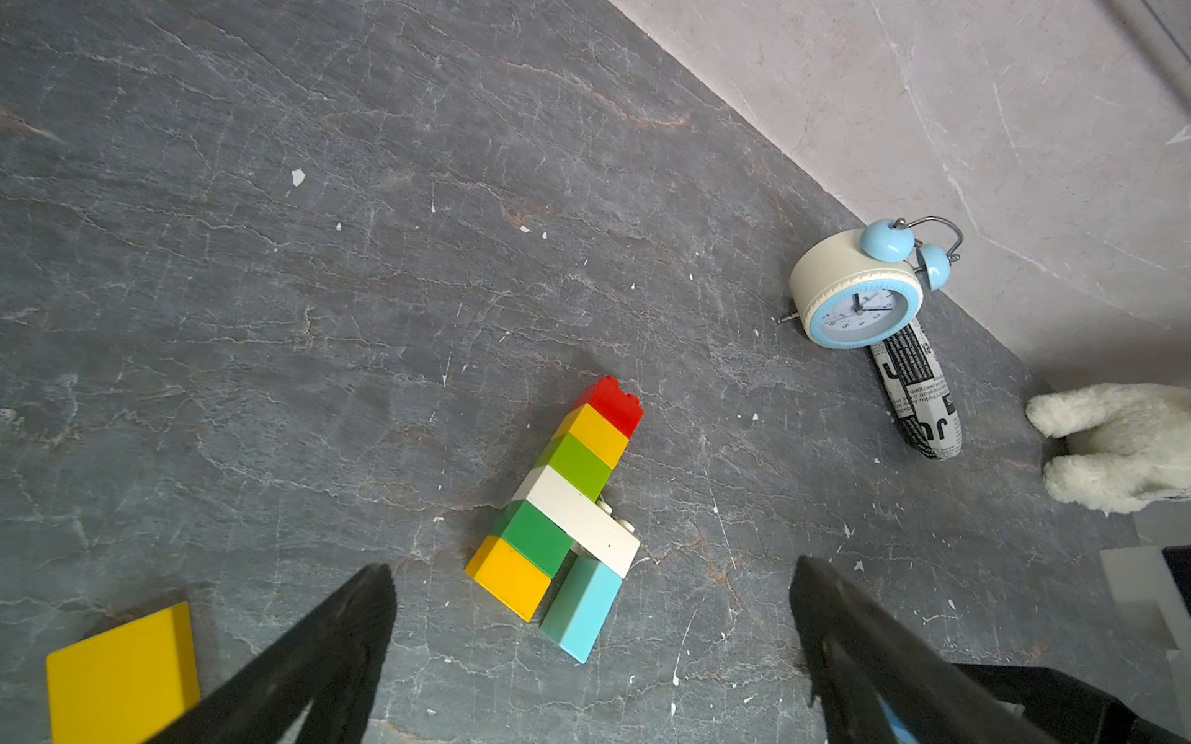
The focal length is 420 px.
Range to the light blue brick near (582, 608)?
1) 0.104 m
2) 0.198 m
2) 0.198 m
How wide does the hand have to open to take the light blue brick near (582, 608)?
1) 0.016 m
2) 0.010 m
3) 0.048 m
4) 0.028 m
4) 0.028 m
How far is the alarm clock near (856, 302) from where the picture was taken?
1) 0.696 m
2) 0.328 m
2) 0.328 m
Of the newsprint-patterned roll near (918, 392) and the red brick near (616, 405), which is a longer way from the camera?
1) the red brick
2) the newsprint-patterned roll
2) the newsprint-patterned roll
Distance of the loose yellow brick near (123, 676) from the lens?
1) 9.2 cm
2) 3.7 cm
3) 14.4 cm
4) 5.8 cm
3) 14.4 cm
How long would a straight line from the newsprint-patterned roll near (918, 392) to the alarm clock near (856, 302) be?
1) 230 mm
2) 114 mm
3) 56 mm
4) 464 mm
2) 114 mm
